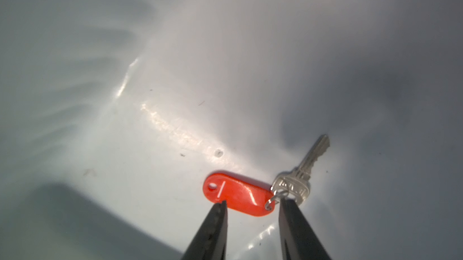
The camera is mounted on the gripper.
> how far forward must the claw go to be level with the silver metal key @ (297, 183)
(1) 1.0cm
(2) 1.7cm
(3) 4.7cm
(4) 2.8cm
4
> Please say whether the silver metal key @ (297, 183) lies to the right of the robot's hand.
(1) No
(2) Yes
2
